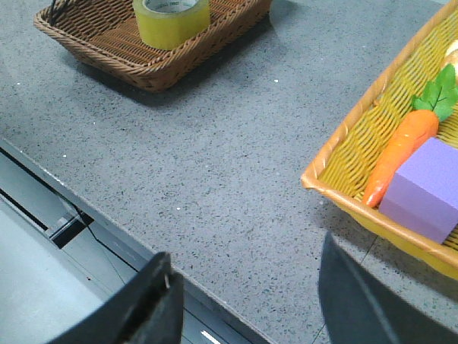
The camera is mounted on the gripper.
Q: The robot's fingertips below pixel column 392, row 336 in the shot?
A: No.
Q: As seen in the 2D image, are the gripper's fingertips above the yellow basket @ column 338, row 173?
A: No.
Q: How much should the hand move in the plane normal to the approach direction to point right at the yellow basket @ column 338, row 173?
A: Right 86 millimetres, then down 51 millimetres.
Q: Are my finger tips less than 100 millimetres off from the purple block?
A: No.
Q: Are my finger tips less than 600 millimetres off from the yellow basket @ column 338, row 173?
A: Yes.
